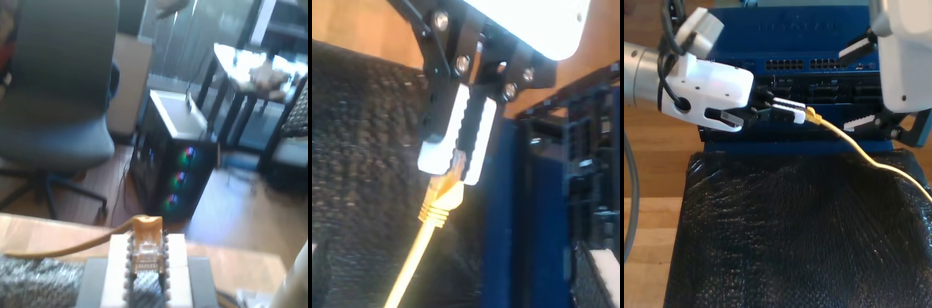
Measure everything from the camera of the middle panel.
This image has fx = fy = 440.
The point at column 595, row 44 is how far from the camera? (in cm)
134.9 centimeters
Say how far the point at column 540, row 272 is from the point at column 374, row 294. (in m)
0.254 meters
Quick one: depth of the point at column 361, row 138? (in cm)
55.8 centimeters
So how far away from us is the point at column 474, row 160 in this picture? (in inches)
8.7 inches
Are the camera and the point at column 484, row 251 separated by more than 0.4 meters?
yes
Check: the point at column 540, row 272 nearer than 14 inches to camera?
no
